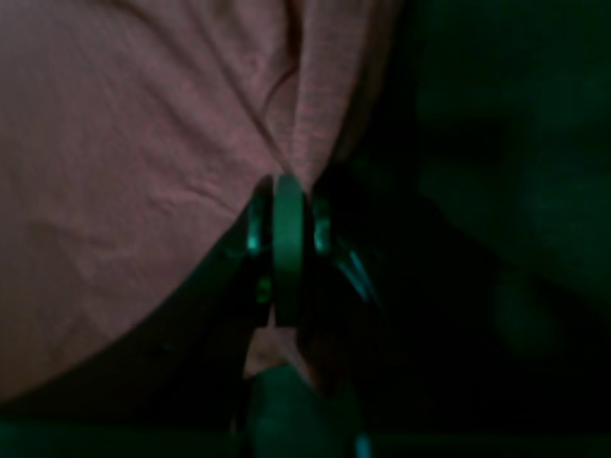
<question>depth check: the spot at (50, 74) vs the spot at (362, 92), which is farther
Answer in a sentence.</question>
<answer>Ranking the spot at (50, 74) and the spot at (362, 92) by depth, the farther comes out as the spot at (50, 74).</answer>
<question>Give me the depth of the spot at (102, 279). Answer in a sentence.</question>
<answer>The estimated depth of the spot at (102, 279) from the camera is 22.2cm.</answer>
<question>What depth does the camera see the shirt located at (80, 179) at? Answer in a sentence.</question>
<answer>The distance between the lens and the shirt located at (80, 179) is 22.2cm.</answer>
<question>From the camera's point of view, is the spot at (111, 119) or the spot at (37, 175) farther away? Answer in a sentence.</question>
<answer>Of the spot at (37, 175) and the spot at (111, 119), the one farther from the camera is the spot at (37, 175).</answer>
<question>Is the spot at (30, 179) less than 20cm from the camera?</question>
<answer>no</answer>
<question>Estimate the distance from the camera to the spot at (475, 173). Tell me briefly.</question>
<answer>The spot at (475, 173) appears at a camera distance of 10.0cm.</answer>
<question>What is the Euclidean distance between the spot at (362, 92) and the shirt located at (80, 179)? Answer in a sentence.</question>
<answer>The actual distance between the spot at (362, 92) and the shirt located at (80, 179) is close to 20.1cm.</answer>
